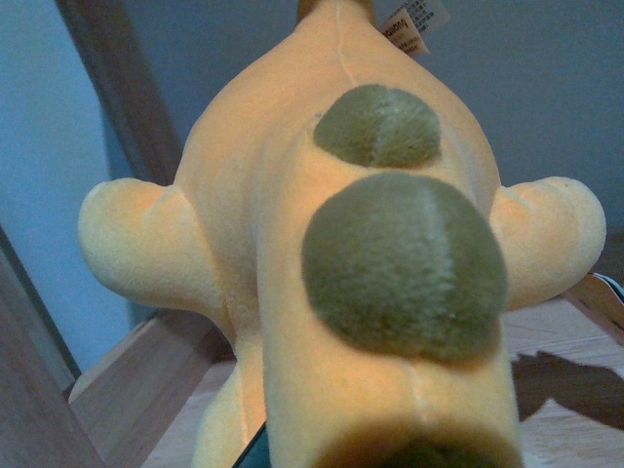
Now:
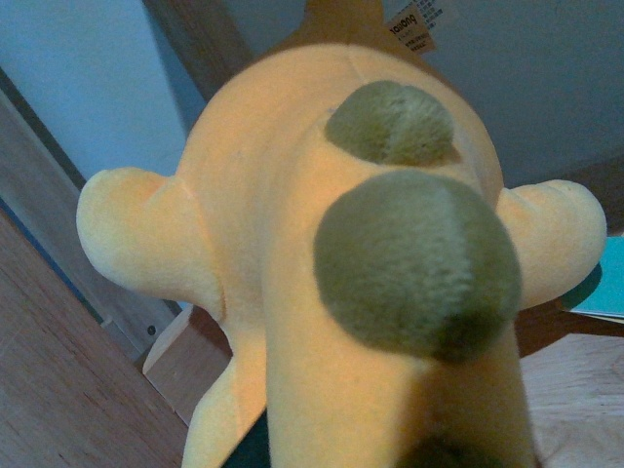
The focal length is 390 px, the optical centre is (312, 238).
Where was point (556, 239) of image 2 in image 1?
moved
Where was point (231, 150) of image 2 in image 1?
moved
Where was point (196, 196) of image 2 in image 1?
moved
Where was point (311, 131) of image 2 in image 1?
moved
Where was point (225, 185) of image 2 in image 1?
moved
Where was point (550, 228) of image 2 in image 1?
moved
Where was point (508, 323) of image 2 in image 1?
on the gripper
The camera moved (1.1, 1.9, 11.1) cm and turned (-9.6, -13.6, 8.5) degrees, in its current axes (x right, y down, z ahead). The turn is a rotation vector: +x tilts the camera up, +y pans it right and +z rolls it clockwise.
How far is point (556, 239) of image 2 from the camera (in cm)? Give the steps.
Match in image 1: it moved, so can't triangulate
Depth ≈ 11.9 cm
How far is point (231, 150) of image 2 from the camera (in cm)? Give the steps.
Match in image 1: it moved, so can't triangulate
Depth ≈ 10.2 cm
